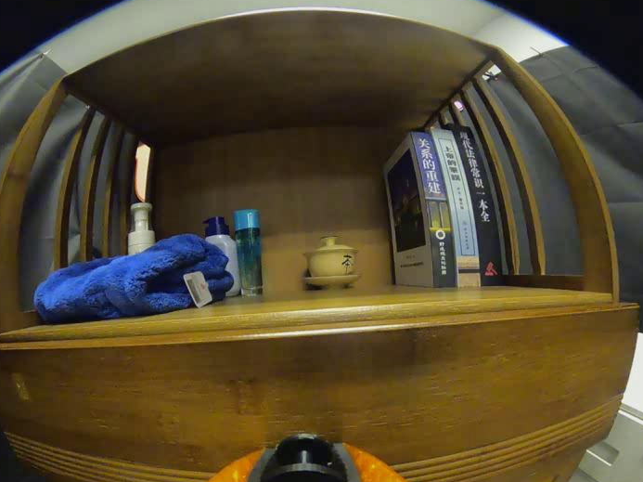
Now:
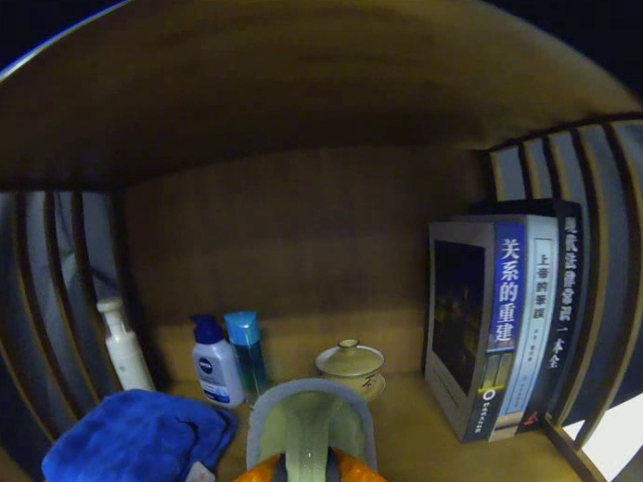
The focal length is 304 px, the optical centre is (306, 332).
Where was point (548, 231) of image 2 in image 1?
[448, 136]
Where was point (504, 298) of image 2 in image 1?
[426, 167]
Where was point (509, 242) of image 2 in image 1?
[422, 140]
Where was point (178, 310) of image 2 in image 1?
[191, 226]
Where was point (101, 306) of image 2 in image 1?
[135, 205]
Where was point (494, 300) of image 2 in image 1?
[421, 171]
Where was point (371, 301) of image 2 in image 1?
[344, 223]
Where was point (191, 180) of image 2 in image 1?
[216, 144]
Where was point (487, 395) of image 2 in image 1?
[439, 234]
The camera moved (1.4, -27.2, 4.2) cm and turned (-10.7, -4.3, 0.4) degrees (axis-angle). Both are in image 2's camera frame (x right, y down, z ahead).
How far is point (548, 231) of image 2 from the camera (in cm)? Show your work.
Same point in image 1: (448, 136)
Lens distortion: too large to triangulate
Depth by eye ~ 18.4 cm
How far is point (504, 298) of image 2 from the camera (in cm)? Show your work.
Same point in image 1: (426, 167)
Lens distortion: too large to triangulate
Depth by eye ~ 21.6 cm
